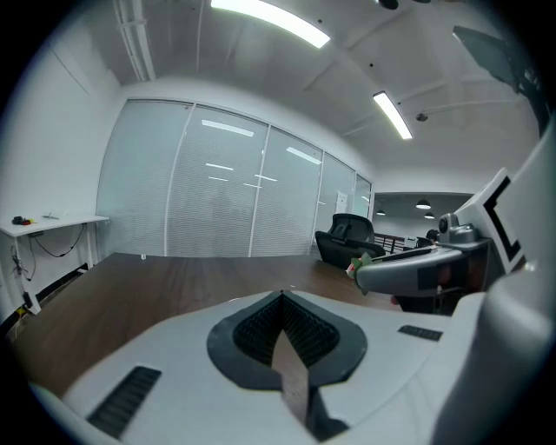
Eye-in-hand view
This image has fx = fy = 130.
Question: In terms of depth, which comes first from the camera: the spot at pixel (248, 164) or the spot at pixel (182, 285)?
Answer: spot at pixel (182, 285)

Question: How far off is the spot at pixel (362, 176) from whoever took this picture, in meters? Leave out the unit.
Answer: 2.83

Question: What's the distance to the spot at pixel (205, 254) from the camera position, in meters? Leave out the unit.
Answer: 1.52

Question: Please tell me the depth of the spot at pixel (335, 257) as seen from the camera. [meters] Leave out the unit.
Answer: 0.87

